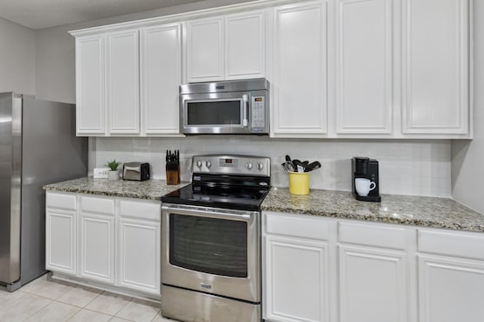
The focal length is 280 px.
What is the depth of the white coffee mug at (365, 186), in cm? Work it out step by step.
Edges: (354, 185), (376, 185)
Real span ≈ 15.4 cm
Apparent span = 376 - 354 = 22 px
Distance from the camera = focal length × real span / apparent span = 280 × 15.4 / 22 = 196.0 cm
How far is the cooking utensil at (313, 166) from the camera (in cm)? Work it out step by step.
Edges: (304, 169), (321, 164)
Real span ≈ 14.1 cm
Apparent span = √((321 - 304)² + (169 - 164)²) = 18 px
Distance from the camera = focal length × real span / apparent span = 280 × 14.1 / 18 = 219.3 cm
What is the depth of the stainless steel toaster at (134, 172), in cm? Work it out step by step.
Edges: (122, 171), (150, 171)
Real span ≈ 28.8 cm
Apparent span = 150 - 122 = 28 px
Distance from the camera = focal length × real span / apparent span = 280 × 28.8 / 28 = 288.0 cm
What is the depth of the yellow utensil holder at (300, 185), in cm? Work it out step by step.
Edges: (298, 172), (298, 195)
Real span ≈ 18.6 cm
Apparent span = 195 - 172 = 23 px
Distance from the camera = focal length × real span / apparent span = 280 × 18.6 / 23 = 226.4 cm
